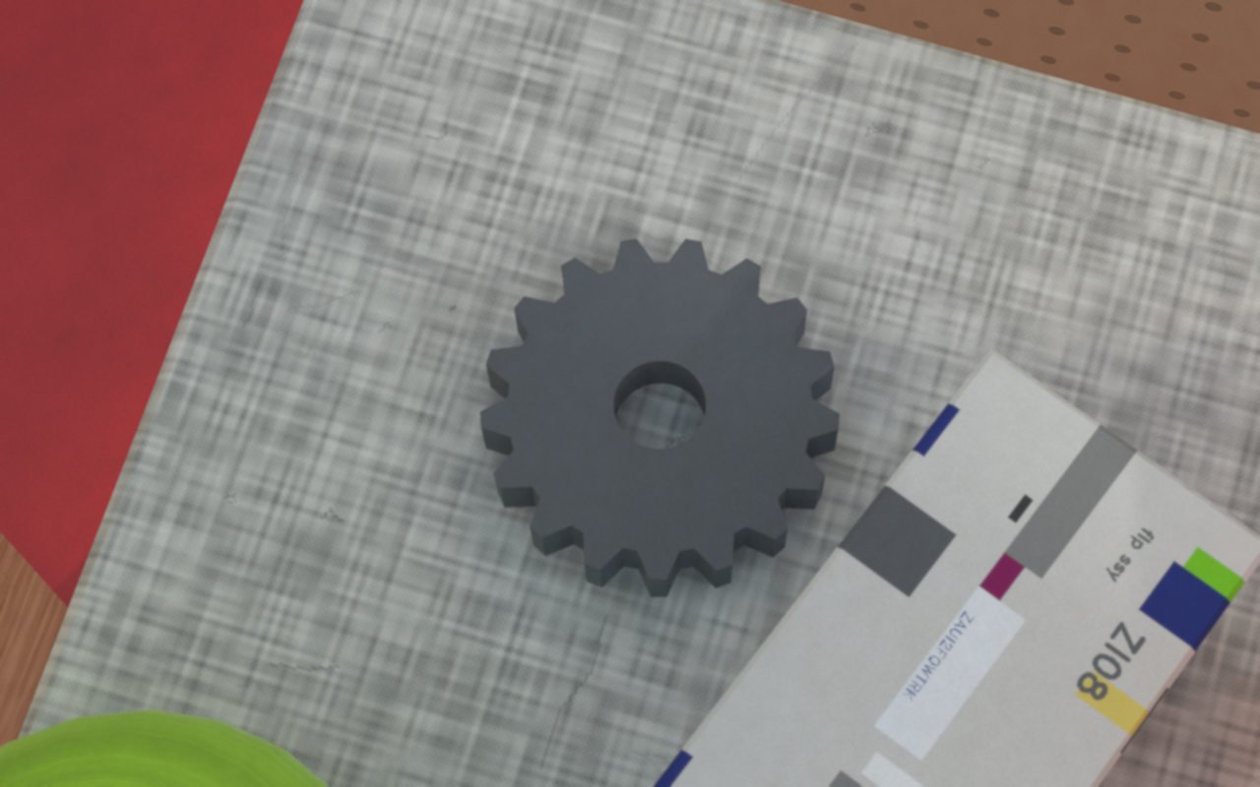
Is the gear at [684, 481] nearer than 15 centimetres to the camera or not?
no
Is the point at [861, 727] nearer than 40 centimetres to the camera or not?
yes
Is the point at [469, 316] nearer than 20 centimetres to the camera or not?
no
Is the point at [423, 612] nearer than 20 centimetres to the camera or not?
no
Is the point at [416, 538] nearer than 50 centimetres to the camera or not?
yes
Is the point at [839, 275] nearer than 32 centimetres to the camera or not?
no
